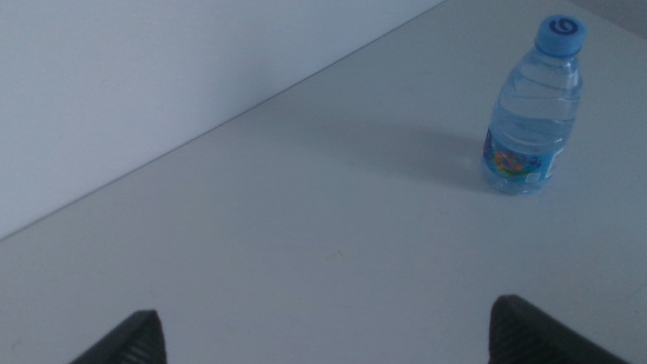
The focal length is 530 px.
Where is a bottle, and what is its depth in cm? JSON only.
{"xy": [534, 111], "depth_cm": 42.1}
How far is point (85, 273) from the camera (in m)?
0.48
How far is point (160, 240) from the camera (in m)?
0.50
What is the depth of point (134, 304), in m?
0.46
